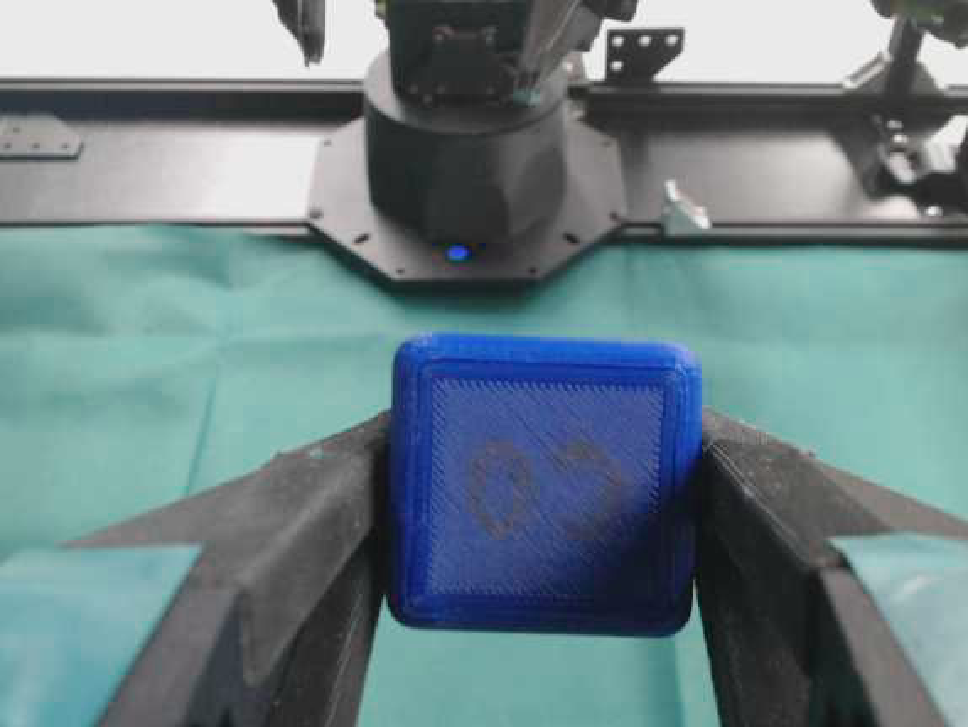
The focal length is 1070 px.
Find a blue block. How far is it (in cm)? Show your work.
Position in the image: (545, 454)
Opposite edges: (392, 479), (688, 490)
Span in pixels = √((688 − 392)² + (490 − 479)²) = 296 px
Actual span ≈ 4.1 cm
Depth = focal length × actual span ÷ span in pixels = 1070 × 4.1 ÷ 296 = 14.8 cm
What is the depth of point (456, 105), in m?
0.61
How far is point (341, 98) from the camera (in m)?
0.76
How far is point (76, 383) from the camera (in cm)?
57.9
